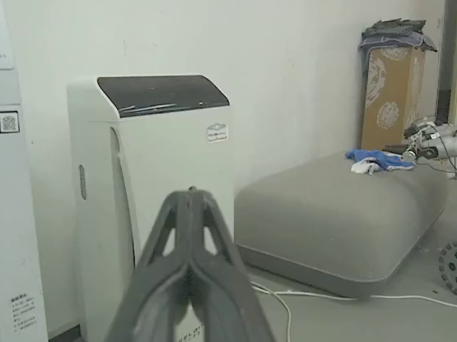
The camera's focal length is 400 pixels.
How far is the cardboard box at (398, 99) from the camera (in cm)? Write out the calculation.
Actual span ≈ 25.7 cm
Endpoints: (365, 96), (417, 101)
Span in pixels = √((417 - 365)² + (101 - 96)²) = 52 px
Depth = focal length · actual span / span in pixels = 400 · 25.7 / 52 = 197.7 cm
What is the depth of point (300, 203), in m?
1.284
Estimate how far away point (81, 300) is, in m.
1.149
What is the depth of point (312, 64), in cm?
174.8
